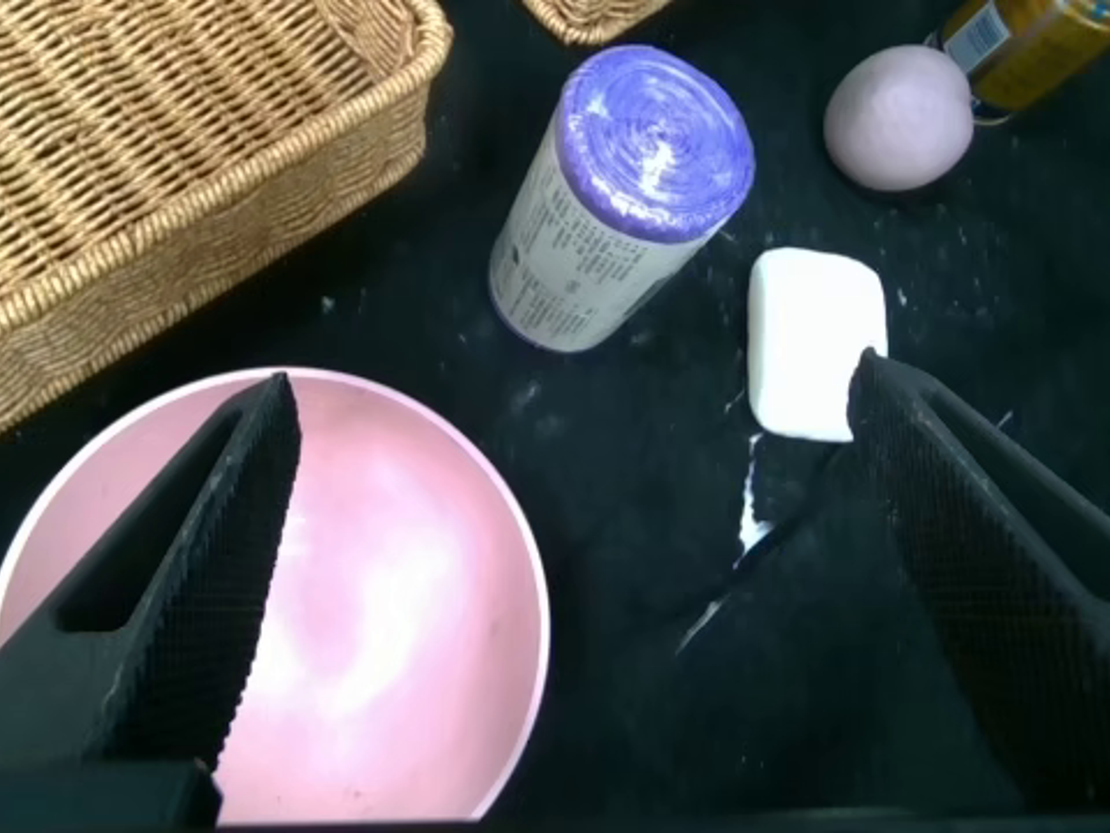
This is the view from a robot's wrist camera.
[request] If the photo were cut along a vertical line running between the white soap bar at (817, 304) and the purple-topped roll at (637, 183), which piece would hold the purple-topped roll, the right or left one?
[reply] left
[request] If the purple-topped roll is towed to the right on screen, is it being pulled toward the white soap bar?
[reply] yes
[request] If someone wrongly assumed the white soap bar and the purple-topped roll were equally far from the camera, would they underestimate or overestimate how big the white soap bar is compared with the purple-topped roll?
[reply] underestimate
